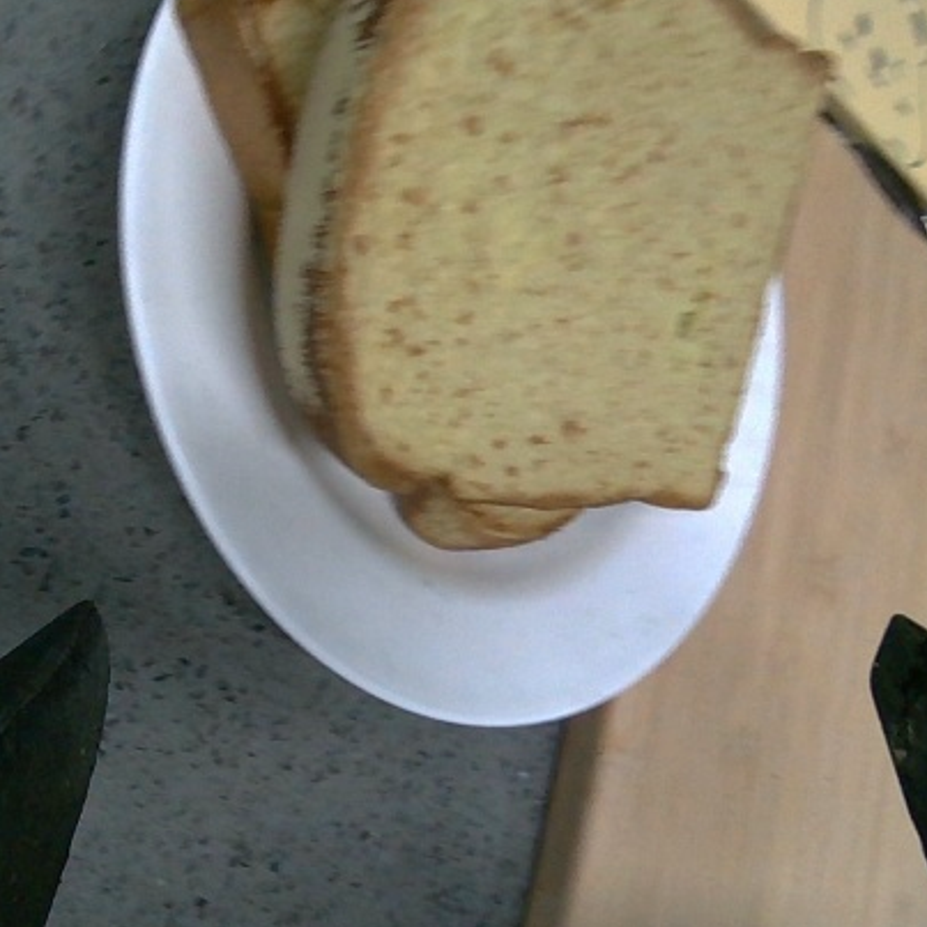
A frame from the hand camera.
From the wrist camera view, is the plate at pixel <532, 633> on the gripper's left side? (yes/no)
No
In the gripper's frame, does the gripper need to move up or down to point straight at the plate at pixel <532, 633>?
down
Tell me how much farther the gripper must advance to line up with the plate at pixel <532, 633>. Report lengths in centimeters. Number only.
9
